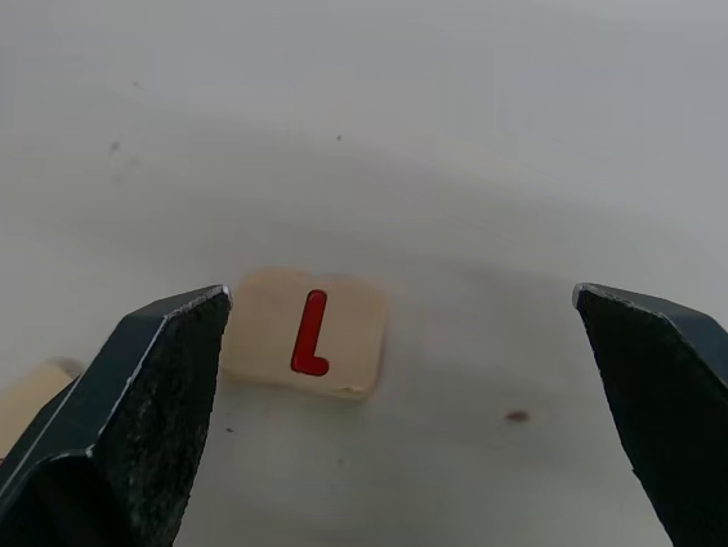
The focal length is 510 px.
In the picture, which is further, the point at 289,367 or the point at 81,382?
the point at 289,367

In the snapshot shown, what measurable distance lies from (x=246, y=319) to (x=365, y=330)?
0.089 feet

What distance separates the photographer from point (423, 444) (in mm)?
102

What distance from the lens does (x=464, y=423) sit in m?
0.10

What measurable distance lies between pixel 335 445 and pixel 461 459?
0.98 inches

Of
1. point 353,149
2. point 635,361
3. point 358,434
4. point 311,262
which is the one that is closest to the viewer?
point 635,361

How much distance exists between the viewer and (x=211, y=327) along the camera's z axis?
3.62 inches

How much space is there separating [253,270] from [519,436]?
70 mm

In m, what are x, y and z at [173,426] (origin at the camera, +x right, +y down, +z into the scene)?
(-0.027, 0.022, 0.071)

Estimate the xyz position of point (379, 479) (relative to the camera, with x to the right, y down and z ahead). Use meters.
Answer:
(0.003, 0.039, 0.097)

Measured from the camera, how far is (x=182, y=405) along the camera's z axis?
75mm

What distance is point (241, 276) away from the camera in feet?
0.40

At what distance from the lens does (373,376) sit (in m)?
0.11

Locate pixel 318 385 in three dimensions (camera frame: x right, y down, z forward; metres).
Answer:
(-0.010, 0.024, 0.108)

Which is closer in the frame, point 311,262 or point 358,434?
point 358,434

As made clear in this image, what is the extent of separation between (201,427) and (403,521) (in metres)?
0.04

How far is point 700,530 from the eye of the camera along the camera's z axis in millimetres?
67

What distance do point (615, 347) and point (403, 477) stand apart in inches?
1.79

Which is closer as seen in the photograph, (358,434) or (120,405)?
(120,405)

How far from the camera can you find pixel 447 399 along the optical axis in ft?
0.35

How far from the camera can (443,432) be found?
10.3 cm

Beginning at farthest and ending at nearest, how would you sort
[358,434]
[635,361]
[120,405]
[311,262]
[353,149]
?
1. [353,149]
2. [311,262]
3. [358,434]
4. [635,361]
5. [120,405]

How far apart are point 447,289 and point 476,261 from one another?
11 millimetres
